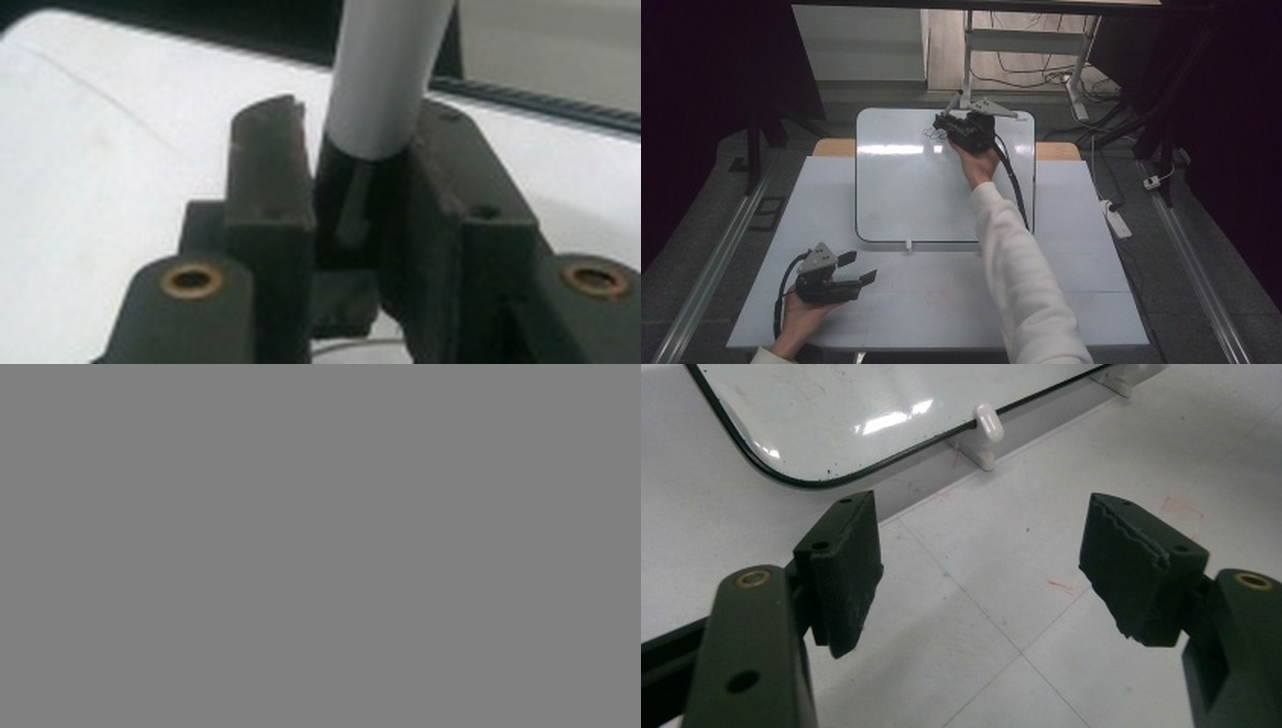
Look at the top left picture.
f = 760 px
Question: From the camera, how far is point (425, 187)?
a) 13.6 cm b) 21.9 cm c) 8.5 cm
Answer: c

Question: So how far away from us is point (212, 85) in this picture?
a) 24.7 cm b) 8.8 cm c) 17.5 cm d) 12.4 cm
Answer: c

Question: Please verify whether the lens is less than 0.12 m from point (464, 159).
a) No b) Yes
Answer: b

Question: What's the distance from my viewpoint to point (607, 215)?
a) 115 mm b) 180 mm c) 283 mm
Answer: a

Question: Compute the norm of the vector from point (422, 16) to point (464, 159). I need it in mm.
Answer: 19 mm

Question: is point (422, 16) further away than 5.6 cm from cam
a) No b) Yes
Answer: b

